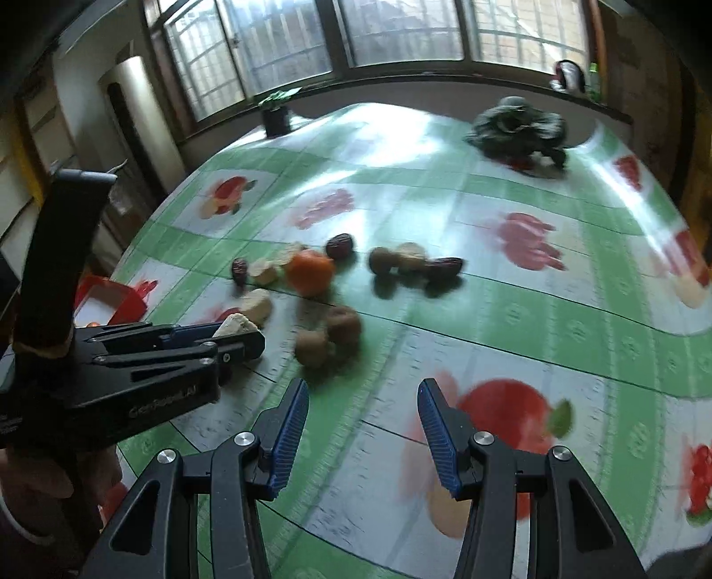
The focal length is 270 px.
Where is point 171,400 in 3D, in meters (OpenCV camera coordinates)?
(-0.071, 0.032, 0.084)

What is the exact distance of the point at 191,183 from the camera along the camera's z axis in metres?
0.393

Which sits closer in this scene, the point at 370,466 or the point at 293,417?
the point at 293,417

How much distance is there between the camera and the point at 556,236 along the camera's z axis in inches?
8.10

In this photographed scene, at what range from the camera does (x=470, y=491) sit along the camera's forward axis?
61 mm

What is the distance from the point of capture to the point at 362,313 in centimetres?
19.0

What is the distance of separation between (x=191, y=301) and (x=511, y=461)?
28.5 cm

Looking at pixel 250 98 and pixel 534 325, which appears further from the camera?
pixel 250 98

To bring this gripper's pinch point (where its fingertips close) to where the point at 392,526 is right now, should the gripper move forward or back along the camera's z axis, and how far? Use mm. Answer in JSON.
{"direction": "back", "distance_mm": 26}

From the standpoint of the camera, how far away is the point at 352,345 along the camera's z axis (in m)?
0.175

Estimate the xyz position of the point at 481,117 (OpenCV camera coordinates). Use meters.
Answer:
(0.200, -0.325, 0.327)

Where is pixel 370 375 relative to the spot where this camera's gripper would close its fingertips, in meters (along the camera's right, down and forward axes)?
(0.006, -0.002, 0.030)

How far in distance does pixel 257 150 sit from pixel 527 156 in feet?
1.496

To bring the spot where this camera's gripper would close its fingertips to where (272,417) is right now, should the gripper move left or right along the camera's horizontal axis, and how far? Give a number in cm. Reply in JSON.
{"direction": "left", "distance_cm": 3.0}

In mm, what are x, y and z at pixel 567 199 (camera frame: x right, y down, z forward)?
(259, -145, 244)

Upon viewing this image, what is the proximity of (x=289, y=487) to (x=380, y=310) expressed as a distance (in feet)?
0.416

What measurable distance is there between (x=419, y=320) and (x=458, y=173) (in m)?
0.249

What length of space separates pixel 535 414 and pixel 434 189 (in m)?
0.258

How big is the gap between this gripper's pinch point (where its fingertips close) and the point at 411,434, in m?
0.037

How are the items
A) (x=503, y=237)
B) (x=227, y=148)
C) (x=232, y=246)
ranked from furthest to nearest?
(x=227, y=148) → (x=232, y=246) → (x=503, y=237)

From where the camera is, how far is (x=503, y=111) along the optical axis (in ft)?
0.976

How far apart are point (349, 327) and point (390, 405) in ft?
0.165

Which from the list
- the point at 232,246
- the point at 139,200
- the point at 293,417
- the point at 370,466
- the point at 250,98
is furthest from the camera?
the point at 139,200

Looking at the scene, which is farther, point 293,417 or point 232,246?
point 232,246

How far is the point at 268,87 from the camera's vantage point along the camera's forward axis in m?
1.171

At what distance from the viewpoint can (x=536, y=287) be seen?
0.175 metres

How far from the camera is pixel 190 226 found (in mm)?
343
